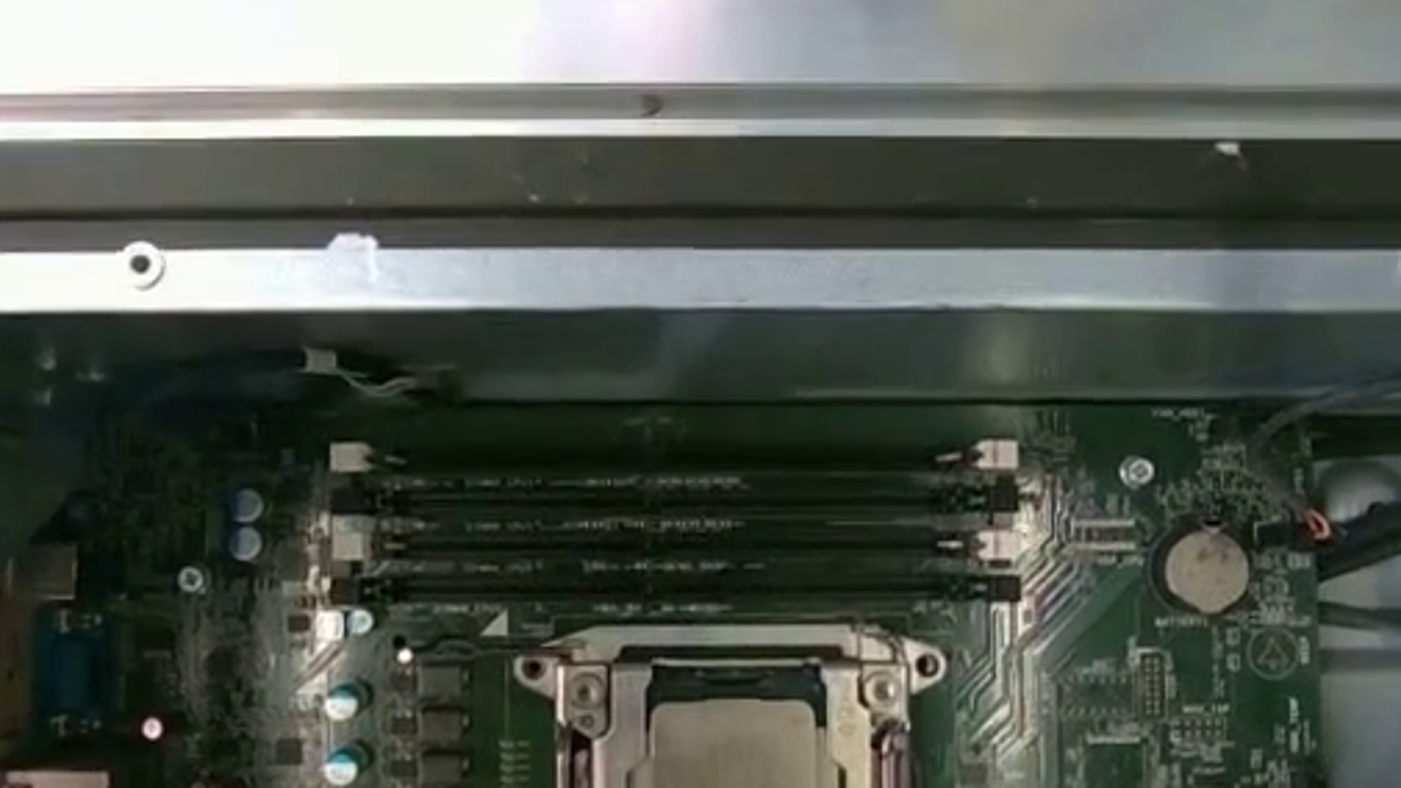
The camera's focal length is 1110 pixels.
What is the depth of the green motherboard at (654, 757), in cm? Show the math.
Physical span: about 28.3 cm
Endpoints: (95, 773), (1318, 740)
Span in pixels = sqrt((1318 - 95)^2 + (773 - 740)^2) = 1223 px
Distance = focal length * physical span / span in pixels = 1110 * 28.3 / 1223 = 25.7 cm
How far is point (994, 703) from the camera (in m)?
0.264
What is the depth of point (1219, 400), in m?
0.262
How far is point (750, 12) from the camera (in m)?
0.295
